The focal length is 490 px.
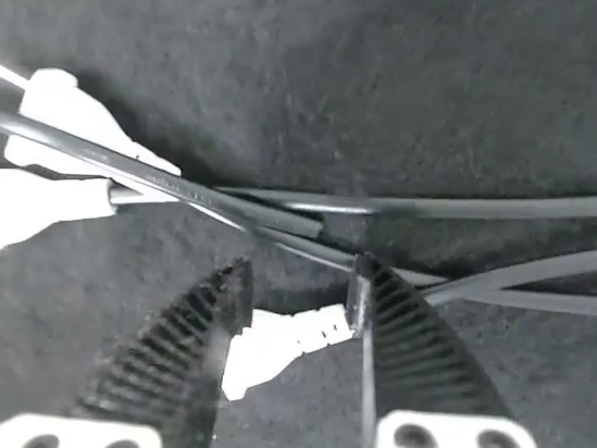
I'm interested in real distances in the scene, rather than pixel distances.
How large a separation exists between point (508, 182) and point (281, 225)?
55mm

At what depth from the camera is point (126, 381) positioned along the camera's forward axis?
0.292 feet

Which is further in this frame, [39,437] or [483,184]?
[483,184]

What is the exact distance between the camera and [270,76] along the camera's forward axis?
114mm

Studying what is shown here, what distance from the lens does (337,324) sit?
0.436 feet

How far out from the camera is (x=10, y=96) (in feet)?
0.409

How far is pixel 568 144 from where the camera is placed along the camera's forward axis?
0.110 m

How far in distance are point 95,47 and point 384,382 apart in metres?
0.099

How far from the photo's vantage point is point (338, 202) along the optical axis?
122 mm

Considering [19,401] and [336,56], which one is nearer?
[336,56]

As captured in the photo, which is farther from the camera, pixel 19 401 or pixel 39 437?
pixel 19 401

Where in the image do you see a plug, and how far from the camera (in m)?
[276, 350], 0.137 m

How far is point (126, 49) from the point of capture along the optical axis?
0.116 metres

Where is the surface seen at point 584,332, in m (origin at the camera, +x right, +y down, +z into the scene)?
(0.072, 0.027, 0.127)

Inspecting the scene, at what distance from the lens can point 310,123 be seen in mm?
117

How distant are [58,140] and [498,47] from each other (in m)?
0.099

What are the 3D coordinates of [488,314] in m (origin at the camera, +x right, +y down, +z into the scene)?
(0.049, 0.023, 0.129)

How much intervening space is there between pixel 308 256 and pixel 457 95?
2.09 inches
